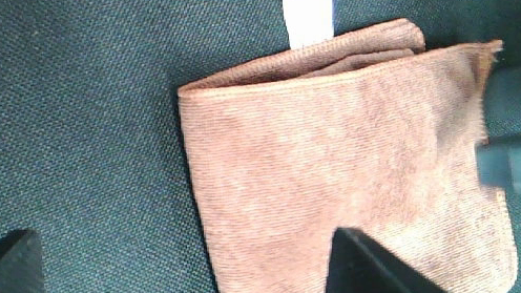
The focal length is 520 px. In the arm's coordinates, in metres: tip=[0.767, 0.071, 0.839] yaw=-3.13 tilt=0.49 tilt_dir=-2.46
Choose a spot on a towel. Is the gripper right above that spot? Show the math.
Towel: at (345, 204)
Spot straight below the gripper: (81, 185)
Error right in the image ≈ 0.127 m
Error up in the image ≈ -0.013 m
Image right, in the arm's axes = (cos(yaw), sin(yaw)) = (cos(-3.13), sin(-3.13)) = (-1.000, -0.012)
Image up, in the arm's axes = (-sin(yaw), cos(yaw)) = (0.012, -1.000)
Move = error right · image right + error up · image up = 0.127 · (-1.000, -0.012) + (-0.013) · (0.012, -1.000) = (-0.127, 0.011) m
Goal = tip + move = (0.767, 0.071) + (-0.127, 0.011) = (0.640, 0.082) m
Distance to move = √((-0.127)² + 0.011²) = 0.127 m
Lined up (within 0.02 m)? 0.127 ≥ 0.02, so no
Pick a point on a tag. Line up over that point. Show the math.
Tag: at (307, 16)
Spot straight below the gripper: (81, 185)
Error right in the image ≈ 0.115 m
Error up in the image ≈ 0.080 m
Image right, in the arm's axes = (cos(yaw), sin(yaw)) = (cos(-3.13), sin(-3.13)) = (-1.000, -0.012)
Image up, in the arm's axes = (-sin(yaw), cos(yaw)) = (0.012, -1.000)
Move = error right · image right + error up · image up = 0.115 · (-1.000, -0.012) + 0.080 · (0.012, -1.000) = (-0.114, -0.081) m
Goal = tip + move = (0.767, 0.071) + (-0.114, -0.081) = (0.653, -0.010) m
Distance to move = √((-0.114)² + (-0.081)²) = 0.140 m
Lined up to begin with (within 0.02 m)? 0.140 ≥ 0.02, so no
